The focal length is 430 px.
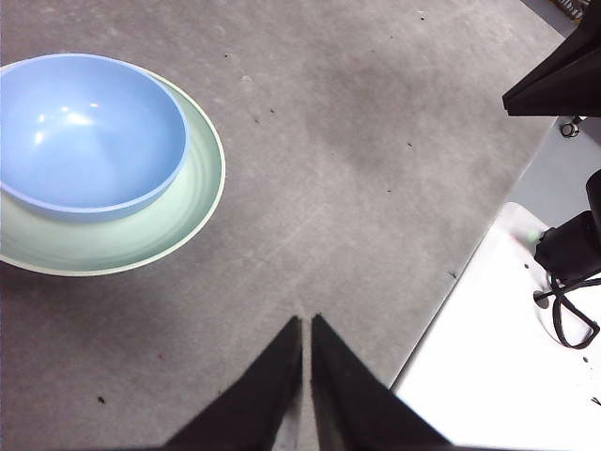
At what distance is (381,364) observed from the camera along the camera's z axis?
354mm

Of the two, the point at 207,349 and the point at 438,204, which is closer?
the point at 207,349

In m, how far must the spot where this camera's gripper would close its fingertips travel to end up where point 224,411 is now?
0.050

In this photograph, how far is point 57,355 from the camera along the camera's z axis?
27.6 cm

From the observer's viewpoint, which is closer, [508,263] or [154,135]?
[154,135]

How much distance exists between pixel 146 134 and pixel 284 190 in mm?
132

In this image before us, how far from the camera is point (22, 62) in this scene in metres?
0.275

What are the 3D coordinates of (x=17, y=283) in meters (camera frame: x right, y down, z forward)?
(-0.194, 0.038, 0.287)

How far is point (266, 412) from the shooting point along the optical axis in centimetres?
7.5

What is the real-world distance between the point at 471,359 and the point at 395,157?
0.730ft

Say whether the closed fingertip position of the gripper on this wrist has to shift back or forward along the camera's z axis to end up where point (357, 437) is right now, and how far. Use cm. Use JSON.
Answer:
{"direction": "back", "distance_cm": 5.5}

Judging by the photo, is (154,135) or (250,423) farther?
(154,135)

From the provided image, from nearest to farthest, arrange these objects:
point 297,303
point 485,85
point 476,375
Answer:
point 297,303 < point 476,375 < point 485,85

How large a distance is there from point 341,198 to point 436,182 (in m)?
0.128

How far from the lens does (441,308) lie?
1.317 feet

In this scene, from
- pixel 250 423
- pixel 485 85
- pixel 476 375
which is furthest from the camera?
pixel 485 85

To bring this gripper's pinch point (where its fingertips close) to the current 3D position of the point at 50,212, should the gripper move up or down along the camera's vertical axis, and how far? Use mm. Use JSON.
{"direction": "up", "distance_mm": 38}

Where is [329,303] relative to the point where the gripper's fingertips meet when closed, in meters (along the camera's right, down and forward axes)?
(0.017, 0.037, 0.239)

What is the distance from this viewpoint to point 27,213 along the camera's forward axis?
26.7 cm

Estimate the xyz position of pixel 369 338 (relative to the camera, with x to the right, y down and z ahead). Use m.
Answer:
(0.052, 0.095, 0.361)

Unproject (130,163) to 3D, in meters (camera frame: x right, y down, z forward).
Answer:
(-0.130, -0.047, 0.316)

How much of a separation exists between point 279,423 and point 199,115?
0.293 metres

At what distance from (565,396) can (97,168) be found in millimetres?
454

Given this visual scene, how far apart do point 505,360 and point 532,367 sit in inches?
1.23

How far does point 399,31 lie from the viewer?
0.598m

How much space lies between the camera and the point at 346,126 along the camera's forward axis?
18.55 inches

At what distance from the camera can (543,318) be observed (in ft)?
1.434
